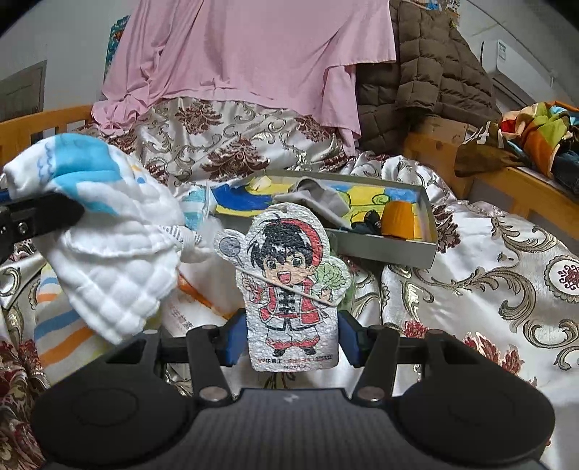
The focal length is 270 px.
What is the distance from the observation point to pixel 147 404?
0.046m

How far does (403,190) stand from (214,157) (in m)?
0.433

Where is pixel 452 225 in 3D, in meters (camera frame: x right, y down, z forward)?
(0.252, -0.040, 0.369)

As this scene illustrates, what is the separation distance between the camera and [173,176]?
21.68 inches

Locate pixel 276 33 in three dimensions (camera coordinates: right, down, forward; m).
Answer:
(-0.069, -0.931, 0.871)

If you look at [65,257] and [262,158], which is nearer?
[65,257]

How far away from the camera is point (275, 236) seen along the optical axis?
13.4 cm

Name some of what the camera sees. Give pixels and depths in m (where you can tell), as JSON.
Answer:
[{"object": "flat cartoon-boy sponge", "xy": [289, 285], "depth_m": 0.133}, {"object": "shallow grey box", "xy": [383, 249], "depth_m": 0.307}, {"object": "orange cup", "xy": [398, 218], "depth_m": 0.290}, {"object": "striped cloth", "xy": [58, 325]}]

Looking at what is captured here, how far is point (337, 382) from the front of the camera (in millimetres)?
171

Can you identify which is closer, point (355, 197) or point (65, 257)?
point (65, 257)

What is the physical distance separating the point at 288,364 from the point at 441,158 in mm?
669

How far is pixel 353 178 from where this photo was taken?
528mm

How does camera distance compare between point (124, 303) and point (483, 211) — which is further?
point (483, 211)

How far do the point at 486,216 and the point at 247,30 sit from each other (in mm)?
1132

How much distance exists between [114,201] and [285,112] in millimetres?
762

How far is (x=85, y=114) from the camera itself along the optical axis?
638 millimetres

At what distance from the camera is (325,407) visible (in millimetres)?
51

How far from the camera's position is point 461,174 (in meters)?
0.511
